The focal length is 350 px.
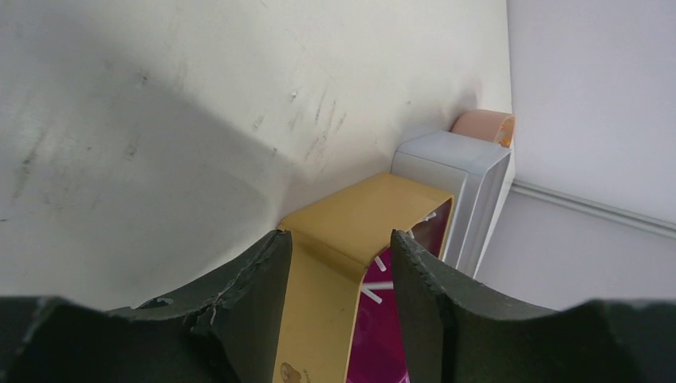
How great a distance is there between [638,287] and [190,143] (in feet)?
3.385

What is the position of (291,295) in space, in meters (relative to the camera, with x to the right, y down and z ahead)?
(-0.026, 0.050, 0.173)

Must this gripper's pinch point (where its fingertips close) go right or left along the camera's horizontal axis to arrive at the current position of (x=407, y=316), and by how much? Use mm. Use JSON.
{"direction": "right", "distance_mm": 22}

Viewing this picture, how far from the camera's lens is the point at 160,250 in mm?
120

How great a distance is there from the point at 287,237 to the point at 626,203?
0.898 m

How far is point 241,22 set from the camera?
11.8 centimetres

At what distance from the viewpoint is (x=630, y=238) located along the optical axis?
824mm

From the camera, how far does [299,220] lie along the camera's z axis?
16.9 centimetres

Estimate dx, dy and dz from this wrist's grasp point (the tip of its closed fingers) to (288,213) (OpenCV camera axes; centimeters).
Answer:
(-2.5, -0.9, 2.3)

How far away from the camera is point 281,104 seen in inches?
5.71

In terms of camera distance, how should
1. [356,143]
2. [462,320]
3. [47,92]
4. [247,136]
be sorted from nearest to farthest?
[462,320], [47,92], [247,136], [356,143]

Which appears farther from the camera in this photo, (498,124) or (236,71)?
(498,124)

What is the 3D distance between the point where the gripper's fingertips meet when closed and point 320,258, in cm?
1.5

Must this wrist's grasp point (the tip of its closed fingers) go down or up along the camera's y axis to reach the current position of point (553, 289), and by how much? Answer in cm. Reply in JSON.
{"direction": "down", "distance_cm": 22.1}

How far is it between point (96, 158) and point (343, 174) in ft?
0.415

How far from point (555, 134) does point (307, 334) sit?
1.936 feet

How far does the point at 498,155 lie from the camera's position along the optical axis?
0.832 feet

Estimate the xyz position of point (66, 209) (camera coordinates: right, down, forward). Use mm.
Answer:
(-75, 4, 93)

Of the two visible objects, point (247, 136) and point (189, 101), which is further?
point (247, 136)

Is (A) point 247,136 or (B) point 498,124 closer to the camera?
(A) point 247,136

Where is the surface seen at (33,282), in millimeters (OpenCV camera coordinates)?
(-84, 24, 92)

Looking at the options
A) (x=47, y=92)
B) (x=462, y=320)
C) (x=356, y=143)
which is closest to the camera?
(x=462, y=320)

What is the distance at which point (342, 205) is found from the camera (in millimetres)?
189

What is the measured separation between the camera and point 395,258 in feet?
0.433

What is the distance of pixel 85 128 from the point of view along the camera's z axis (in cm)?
9.0

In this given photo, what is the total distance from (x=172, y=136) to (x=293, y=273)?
8.5cm

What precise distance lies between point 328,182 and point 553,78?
0.407 m
